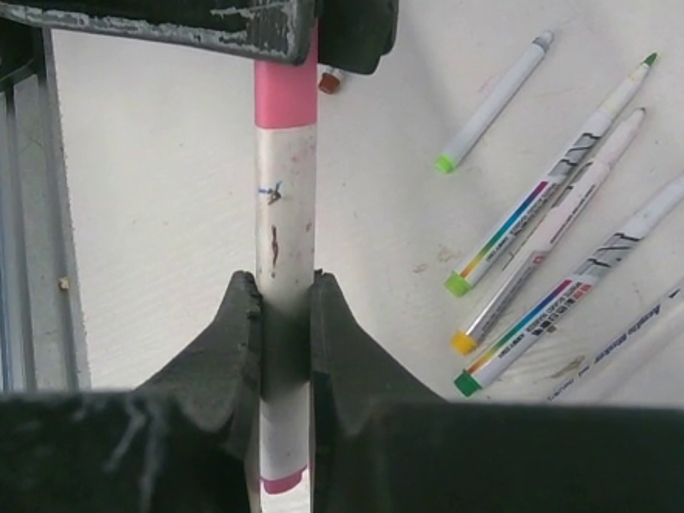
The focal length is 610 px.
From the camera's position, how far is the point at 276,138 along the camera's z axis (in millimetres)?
112

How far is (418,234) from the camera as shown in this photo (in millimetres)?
285

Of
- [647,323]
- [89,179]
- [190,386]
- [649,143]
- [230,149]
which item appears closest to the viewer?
[190,386]

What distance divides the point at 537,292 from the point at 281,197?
0.174 meters

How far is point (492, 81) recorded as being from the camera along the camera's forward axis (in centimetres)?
28.9

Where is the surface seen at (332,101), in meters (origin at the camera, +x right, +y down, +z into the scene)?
(-0.005, -0.082, 0.314)

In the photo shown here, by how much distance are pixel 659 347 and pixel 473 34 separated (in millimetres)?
164

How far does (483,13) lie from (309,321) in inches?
8.96

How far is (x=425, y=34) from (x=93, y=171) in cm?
21.0

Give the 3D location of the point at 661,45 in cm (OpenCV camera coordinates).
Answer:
(14.0, -9.3, 26.9)

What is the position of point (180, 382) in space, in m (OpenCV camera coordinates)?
(-0.022, 0.017, 0.082)

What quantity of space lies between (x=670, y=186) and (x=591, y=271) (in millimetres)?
47

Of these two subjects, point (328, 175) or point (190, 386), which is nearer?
point (190, 386)

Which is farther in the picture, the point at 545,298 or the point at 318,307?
the point at 545,298

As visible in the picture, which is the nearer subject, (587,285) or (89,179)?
(587,285)

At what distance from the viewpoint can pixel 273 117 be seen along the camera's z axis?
11.0cm

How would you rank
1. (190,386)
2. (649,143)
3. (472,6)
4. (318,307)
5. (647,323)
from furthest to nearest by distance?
(472,6), (649,143), (647,323), (318,307), (190,386)

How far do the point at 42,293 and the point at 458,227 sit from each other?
0.803ft

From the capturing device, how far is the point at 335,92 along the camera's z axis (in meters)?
0.314

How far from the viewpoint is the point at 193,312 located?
31.3cm

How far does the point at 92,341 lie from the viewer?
0.329 meters

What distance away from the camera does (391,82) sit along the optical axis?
0.305 metres

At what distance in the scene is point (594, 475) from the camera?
34 mm
